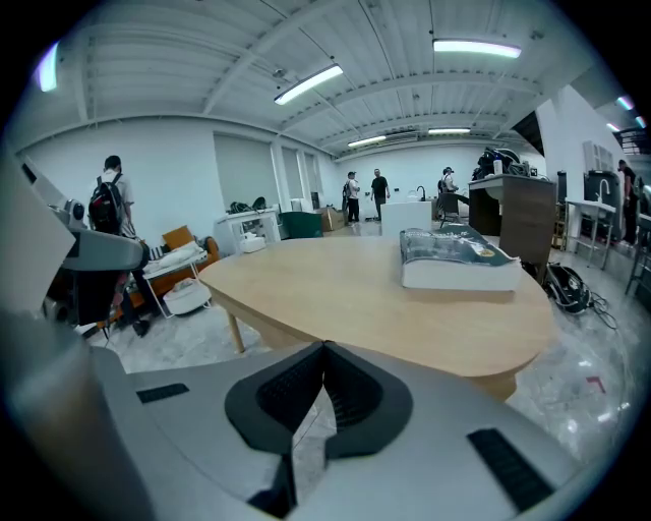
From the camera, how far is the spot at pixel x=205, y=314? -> about 1010 mm
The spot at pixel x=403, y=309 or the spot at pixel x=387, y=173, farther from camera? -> the spot at pixel x=387, y=173
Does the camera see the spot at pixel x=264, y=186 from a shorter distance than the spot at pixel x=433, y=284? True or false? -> false
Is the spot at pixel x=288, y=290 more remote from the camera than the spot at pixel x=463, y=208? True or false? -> false
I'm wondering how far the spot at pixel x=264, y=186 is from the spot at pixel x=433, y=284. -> about 3840 mm
